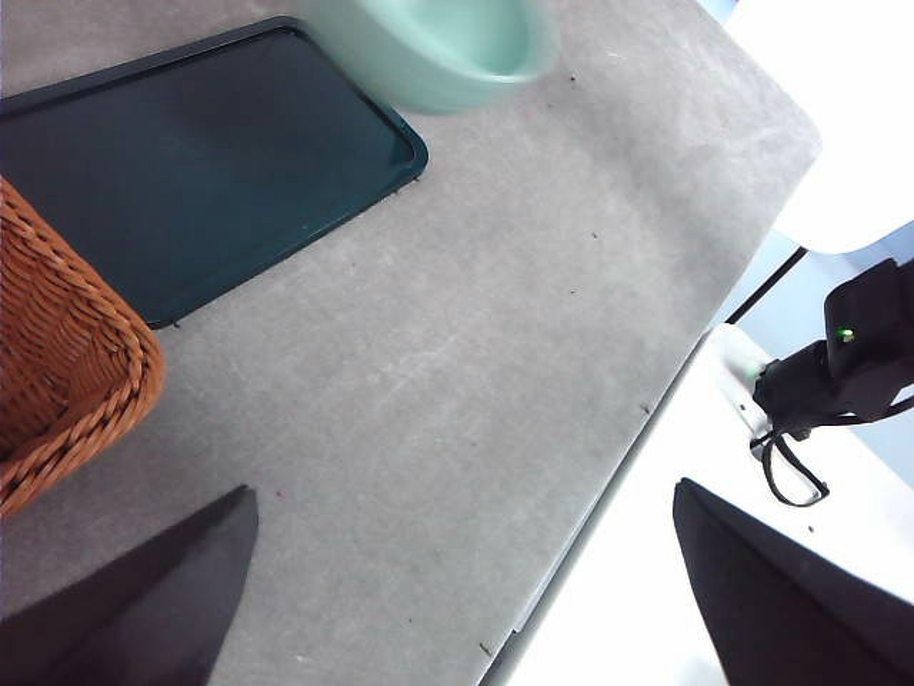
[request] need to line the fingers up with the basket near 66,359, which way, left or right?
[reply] left
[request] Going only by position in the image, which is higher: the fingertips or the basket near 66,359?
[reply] the basket near 66,359
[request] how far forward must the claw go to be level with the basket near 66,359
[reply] approx. 0.178 metres
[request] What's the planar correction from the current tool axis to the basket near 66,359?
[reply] left 0.189 metres and down 0.043 metres
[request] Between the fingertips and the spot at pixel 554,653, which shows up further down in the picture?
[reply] the spot at pixel 554,653
